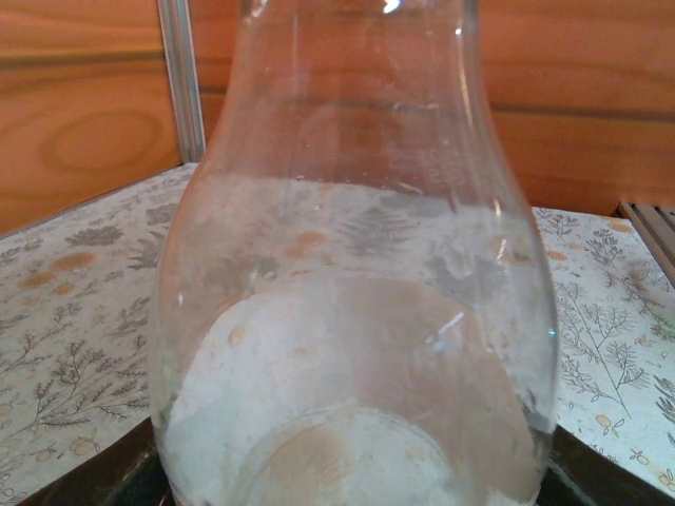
What's the length of the vector from the point at <236, 18> to the wooden walls at <84, 127>, in centimetres? A rough figure will do.
29 centimeters or so.
Find the distance between the wooden walls at <84, 127> and the camera. Measure in centimetres. A rough figure will do.
60 centimeters or so.
How far away does the point at <516, 166> sit from the point where this was shot, in centimetres? A rough figure will do.
Close to 61 centimeters.
Which lies at the greater depth: the point at <542, 252> or the point at <529, 341>?
That would be the point at <542, 252>.
is the point at <73, 226> behind the point at <236, 18> depth-wise
Nope.
how far away is the point at <73, 226> from the point at <602, 202>
Measure in centimetres. A rough figure will do.
I get 72 centimeters.
Find the depth of the point at <536, 189>. Measure in centimetres. A rough figure will do.
Depth: 62 centimeters.
Estimate the distance from the camera to the point at <602, 202>. Measure in centimetres. A rough figure will do.
Close to 60 centimeters.
